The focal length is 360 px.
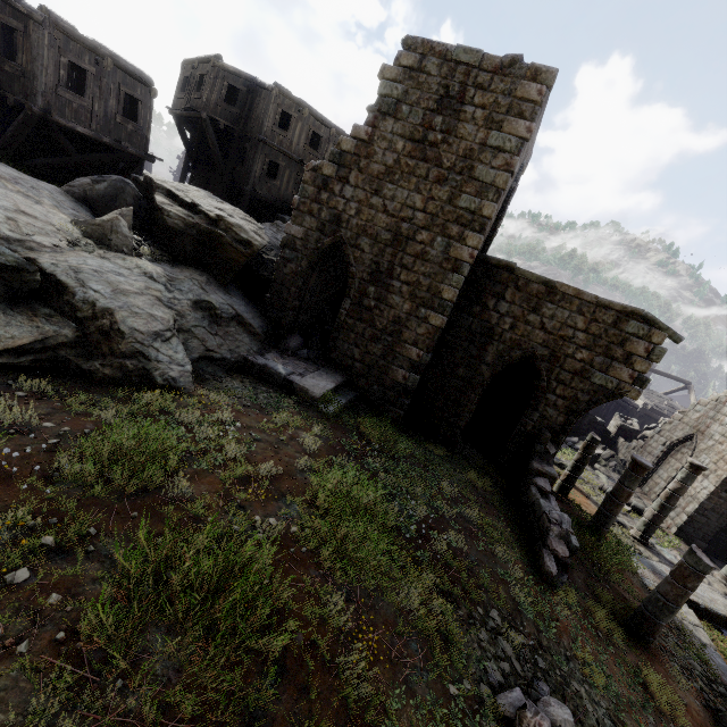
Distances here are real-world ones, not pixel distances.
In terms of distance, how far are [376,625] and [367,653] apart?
441mm

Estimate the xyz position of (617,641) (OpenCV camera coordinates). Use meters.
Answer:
(5.22, 5.71, 7.48)

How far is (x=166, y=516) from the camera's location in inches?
186

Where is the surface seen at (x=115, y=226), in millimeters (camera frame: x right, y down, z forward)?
(-6732, -3713, 9859)

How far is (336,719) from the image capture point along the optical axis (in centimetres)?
369

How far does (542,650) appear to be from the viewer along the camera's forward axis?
6375 mm

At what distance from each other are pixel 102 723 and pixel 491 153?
12317mm

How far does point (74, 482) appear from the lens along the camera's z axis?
15.2ft

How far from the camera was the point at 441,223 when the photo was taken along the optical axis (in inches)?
416

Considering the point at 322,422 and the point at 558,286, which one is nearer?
the point at 322,422

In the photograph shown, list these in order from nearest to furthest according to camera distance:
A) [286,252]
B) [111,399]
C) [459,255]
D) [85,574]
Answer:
[85,574] → [111,399] → [459,255] → [286,252]

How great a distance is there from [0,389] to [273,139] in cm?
2054

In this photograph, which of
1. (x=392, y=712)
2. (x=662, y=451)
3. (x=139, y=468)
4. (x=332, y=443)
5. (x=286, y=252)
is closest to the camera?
(x=392, y=712)

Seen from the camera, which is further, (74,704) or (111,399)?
(111,399)

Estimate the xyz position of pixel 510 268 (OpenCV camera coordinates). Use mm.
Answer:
(4518, -2913, 11164)

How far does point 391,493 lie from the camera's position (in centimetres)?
780

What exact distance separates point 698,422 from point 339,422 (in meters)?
20.6

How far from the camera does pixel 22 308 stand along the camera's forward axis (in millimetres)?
6762

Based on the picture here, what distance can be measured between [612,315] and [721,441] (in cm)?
1297

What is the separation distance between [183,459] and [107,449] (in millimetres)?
1175

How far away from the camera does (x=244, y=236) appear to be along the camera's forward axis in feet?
36.5

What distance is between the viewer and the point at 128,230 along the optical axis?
10.3 metres

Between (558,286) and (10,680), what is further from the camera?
(558,286)
